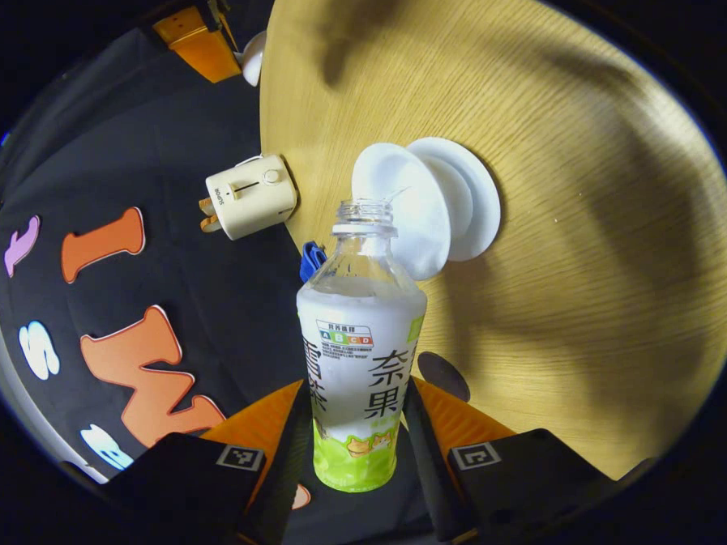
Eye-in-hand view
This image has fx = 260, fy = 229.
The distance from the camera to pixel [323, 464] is 12cm.
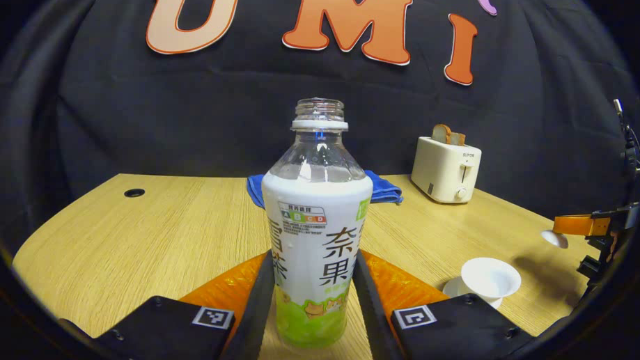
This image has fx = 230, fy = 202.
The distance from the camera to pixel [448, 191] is 52cm.
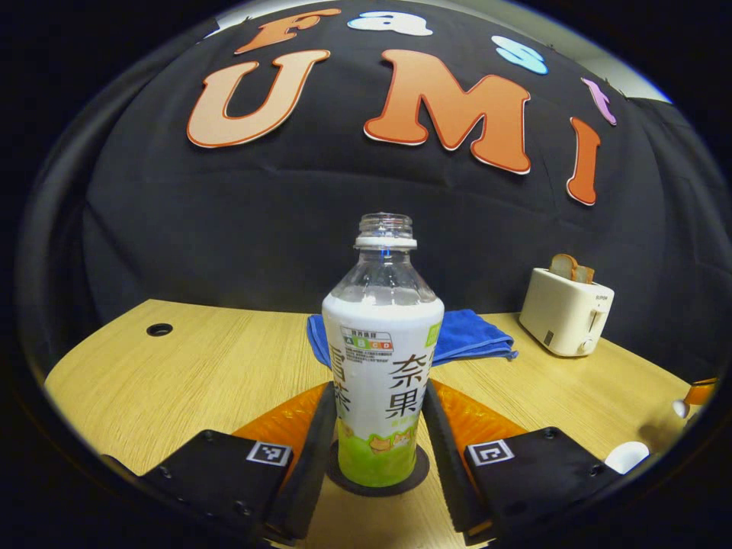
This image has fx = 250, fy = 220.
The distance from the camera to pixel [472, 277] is 53cm.
